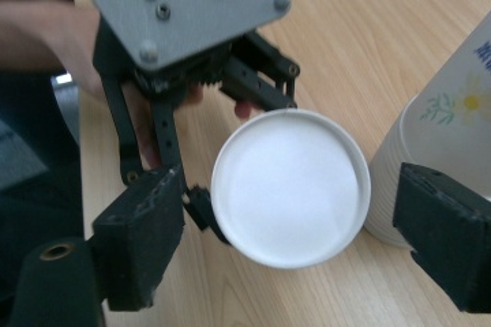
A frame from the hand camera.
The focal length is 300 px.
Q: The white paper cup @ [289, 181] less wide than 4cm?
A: no
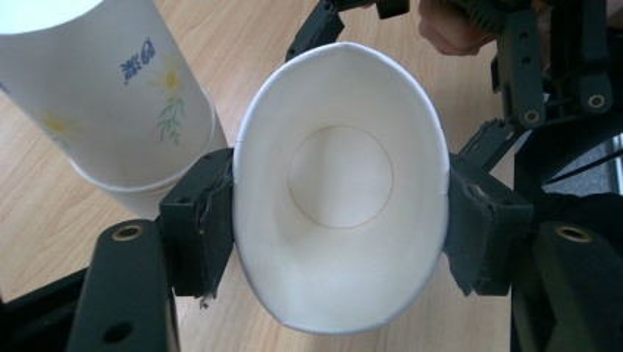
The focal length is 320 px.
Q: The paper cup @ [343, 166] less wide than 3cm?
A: no
